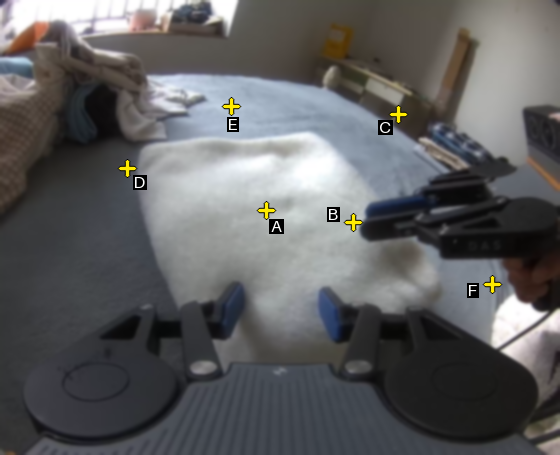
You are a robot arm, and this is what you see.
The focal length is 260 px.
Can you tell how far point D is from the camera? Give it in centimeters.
30.1 cm

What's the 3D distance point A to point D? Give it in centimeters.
22.0 cm

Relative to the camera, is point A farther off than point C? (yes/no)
No

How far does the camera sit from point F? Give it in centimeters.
35.3 cm

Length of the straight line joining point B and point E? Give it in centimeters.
49.0 cm

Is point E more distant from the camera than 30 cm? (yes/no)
Yes

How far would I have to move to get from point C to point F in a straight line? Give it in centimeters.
140.9 cm

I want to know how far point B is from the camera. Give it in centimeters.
22.6 cm

